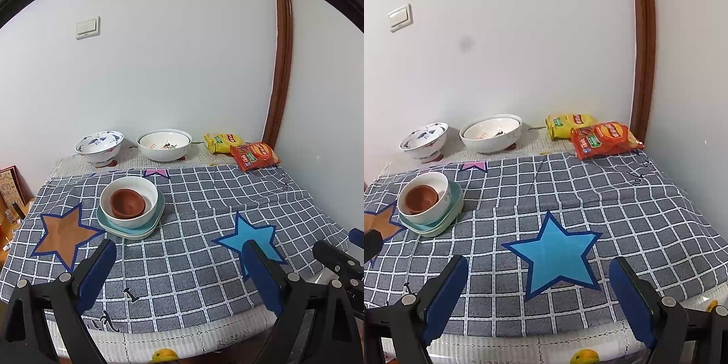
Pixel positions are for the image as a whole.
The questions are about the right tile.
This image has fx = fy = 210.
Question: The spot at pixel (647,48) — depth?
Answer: 0.547m

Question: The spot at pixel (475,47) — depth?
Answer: 0.537m

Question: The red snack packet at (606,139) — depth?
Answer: 0.535m

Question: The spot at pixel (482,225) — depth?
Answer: 0.381m

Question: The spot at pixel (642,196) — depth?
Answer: 0.425m

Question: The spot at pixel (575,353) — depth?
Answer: 0.204m

